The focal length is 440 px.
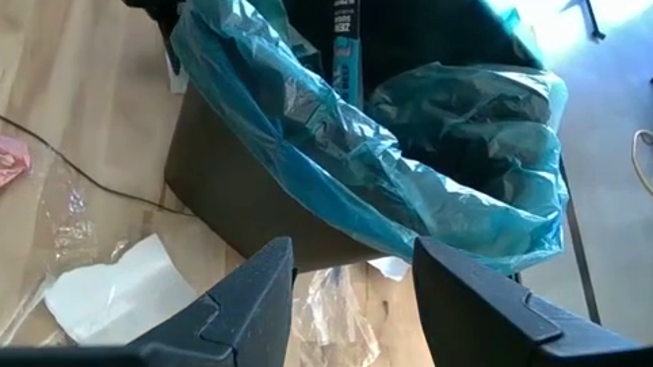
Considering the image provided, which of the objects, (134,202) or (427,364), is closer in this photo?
(134,202)

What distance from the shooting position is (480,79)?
0.31m

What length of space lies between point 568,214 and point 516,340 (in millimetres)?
2391

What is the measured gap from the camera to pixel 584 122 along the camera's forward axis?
249.9cm

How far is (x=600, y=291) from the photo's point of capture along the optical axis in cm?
208.0

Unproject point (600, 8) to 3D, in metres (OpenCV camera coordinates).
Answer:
(1.899, -1.211, 3.059)

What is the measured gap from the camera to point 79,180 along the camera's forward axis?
42.0cm

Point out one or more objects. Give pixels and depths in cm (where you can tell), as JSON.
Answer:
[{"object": "clear plastic wrapper", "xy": [324, 325]}, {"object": "long silvery wrapper", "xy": [344, 7], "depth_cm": 28.2}]

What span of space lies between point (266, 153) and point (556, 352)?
0.19 meters

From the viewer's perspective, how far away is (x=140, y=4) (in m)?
0.41

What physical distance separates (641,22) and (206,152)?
3.96m

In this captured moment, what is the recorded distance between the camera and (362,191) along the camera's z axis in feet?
0.75

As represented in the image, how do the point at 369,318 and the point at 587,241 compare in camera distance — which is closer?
the point at 369,318

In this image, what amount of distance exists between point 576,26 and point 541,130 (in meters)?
3.10

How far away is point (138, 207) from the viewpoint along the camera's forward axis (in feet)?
1.44

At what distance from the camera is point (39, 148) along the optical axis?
41.2cm

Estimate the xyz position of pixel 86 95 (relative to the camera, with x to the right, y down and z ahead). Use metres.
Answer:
(-0.249, -0.091, 0.448)

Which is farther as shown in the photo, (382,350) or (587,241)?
(587,241)
